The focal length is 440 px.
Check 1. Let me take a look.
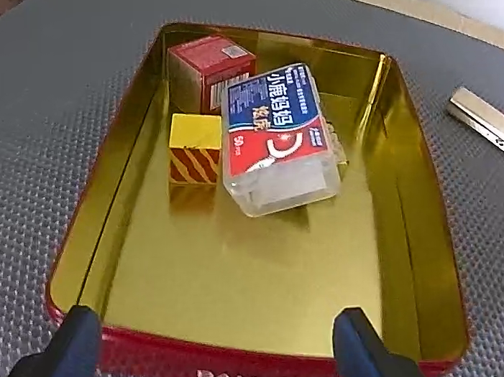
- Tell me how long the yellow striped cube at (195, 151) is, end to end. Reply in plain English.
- close to 4.6 cm
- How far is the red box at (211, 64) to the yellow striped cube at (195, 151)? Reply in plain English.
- Best guess: 6.8 cm.
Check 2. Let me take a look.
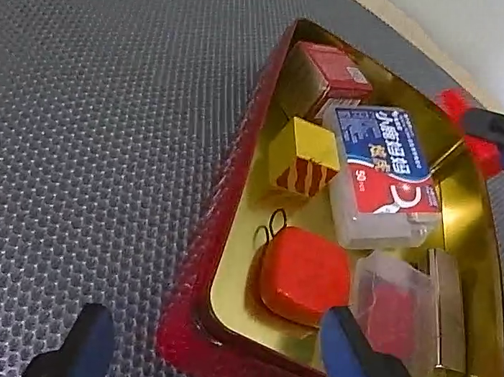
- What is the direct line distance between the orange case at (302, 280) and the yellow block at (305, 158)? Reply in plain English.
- Close to 6.9 cm.
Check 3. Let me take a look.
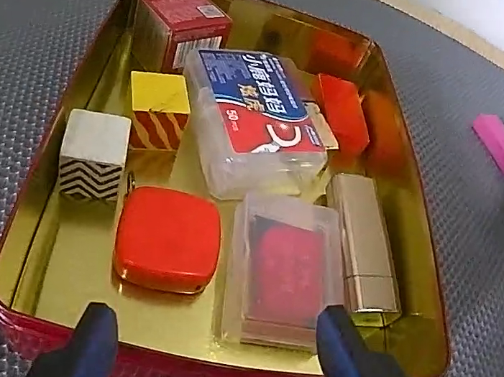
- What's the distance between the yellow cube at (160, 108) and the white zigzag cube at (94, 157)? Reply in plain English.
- Around 5.1 cm.
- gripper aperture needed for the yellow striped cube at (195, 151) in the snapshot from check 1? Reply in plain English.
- About 3.1 cm across.
